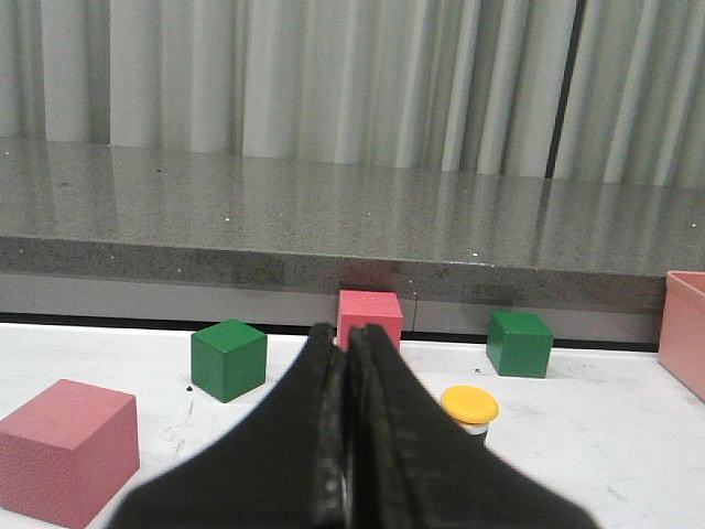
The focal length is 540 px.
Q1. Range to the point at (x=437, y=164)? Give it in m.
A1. 1.206 m

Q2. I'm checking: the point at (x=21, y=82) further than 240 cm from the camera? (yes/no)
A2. no

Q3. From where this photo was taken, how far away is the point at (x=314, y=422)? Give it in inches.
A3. 3.0 in

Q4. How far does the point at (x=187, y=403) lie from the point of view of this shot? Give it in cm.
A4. 45.8 cm

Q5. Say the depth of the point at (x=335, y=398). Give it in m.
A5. 0.091 m

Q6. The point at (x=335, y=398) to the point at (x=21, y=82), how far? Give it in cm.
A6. 125.7 cm

